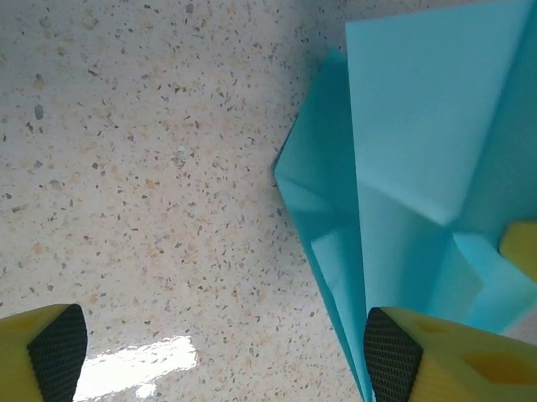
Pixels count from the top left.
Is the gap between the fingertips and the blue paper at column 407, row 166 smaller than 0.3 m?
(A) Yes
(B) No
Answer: (A)
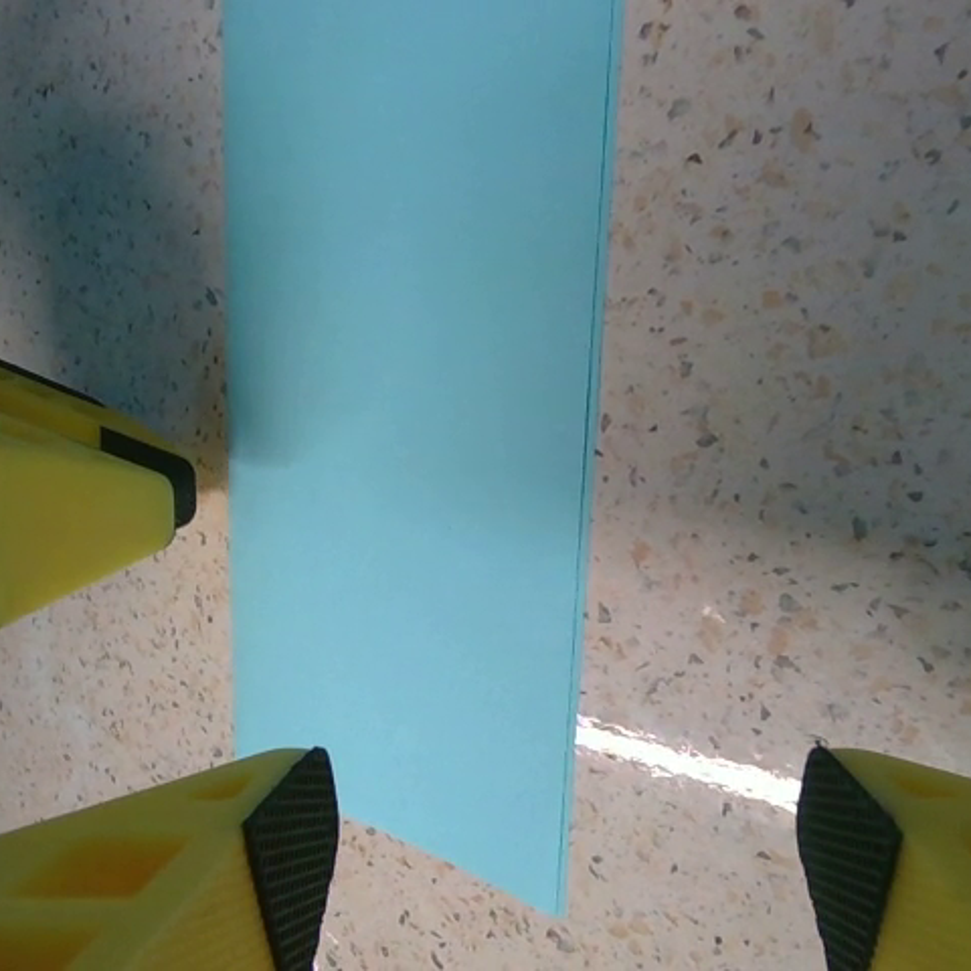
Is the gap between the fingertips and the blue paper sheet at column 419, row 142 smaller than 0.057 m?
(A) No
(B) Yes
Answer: (A)
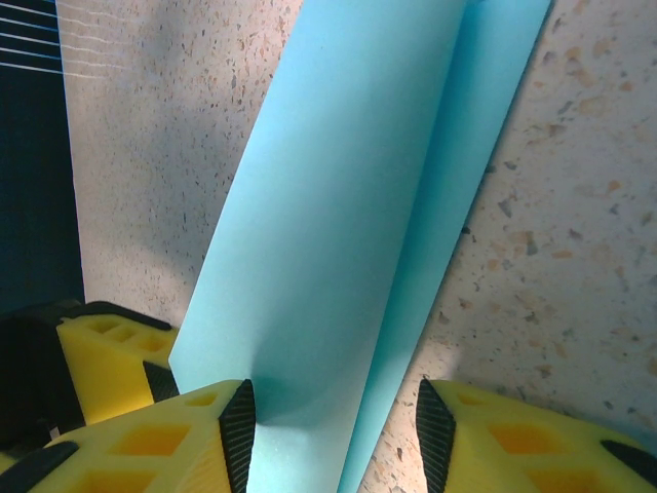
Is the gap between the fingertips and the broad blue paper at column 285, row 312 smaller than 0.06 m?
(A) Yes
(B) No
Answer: (A)
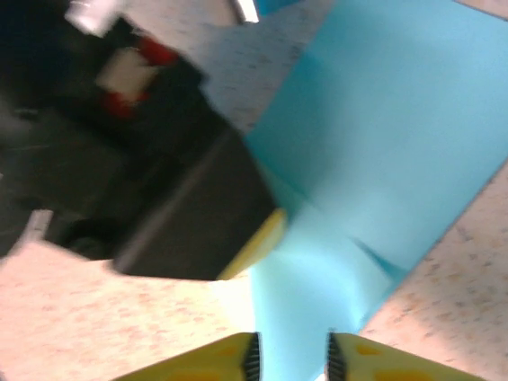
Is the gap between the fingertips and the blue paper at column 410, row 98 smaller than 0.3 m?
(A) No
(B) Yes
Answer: (B)
